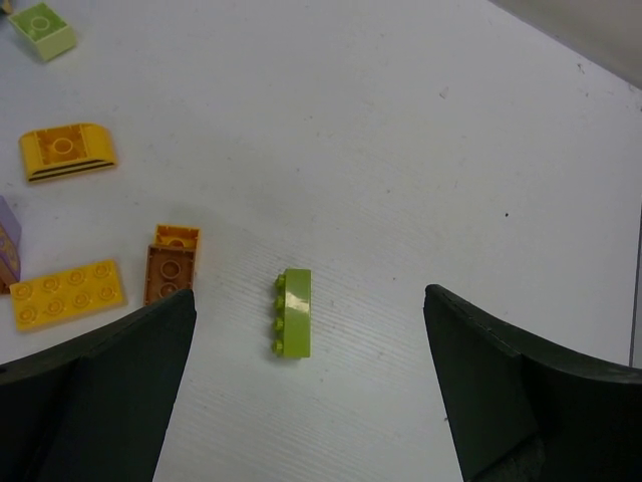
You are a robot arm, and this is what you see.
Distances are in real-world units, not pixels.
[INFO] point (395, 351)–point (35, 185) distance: 31.0 centimeters
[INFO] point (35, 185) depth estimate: 29.8 centimeters
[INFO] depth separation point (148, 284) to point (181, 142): 6.1 centimeters
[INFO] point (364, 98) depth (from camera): 40.0 centimeters
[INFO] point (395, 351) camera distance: 32.8 centimeters
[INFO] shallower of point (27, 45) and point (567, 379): point (567, 379)
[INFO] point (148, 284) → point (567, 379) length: 26.7 centimeters
